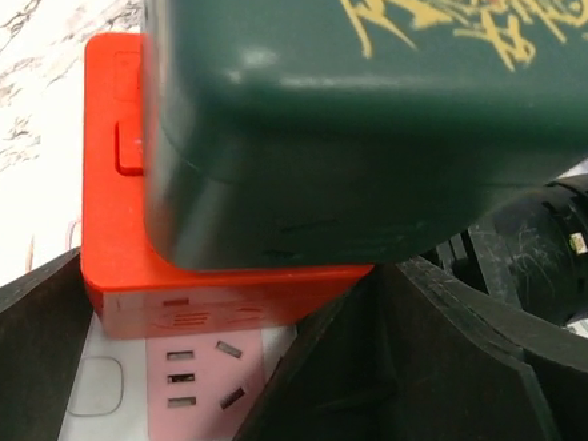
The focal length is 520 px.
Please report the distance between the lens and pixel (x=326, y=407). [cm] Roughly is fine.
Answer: 14 centimetres.
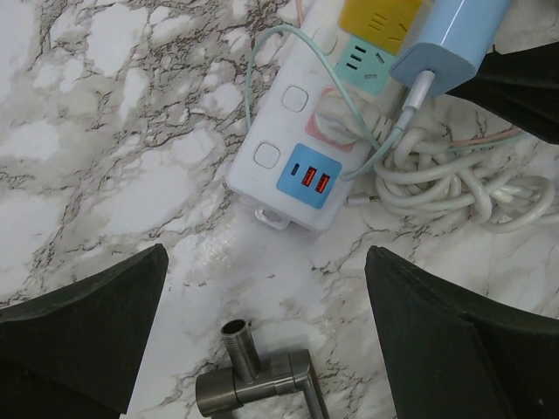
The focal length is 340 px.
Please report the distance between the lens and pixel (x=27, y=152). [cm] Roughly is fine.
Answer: 27 centimetres.
